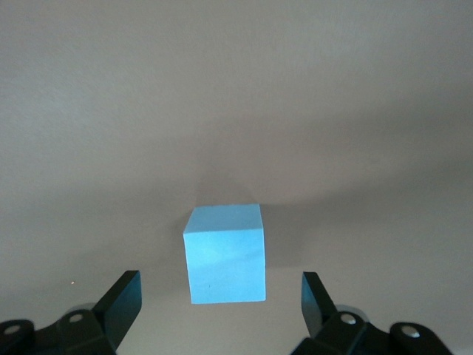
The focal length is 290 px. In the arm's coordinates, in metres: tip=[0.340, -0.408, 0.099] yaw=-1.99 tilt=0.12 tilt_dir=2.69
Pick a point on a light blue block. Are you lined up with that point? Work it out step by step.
Light blue block: at (224, 236)
Going straight down, the gripper lands at: (224, 252)
Error right in the picture: about 0.000 m
Error up in the picture: about 0.013 m
Picture right, in the arm's axes = (cos(yaw), sin(yaw)) = (cos(-1.99), sin(-1.99)) = (-0.407, -0.913)
Picture up, in the arm's axes = (-sin(yaw), cos(yaw)) = (0.913, -0.407)
Move = error right * picture right + error up * picture up = 0.000 * (-0.407, -0.913) + 0.013 * (0.913, -0.407) = (0.012, -0.005) m
Goal = tip + move = (0.340, -0.408) + (0.012, -0.005) = (0.352, -0.413) m
Distance to move = sqrt(0.012^2 + (-0.005)^2) = 0.013 m
Lined up (within 0.02 m)? 0.013 < 0.02, so yes
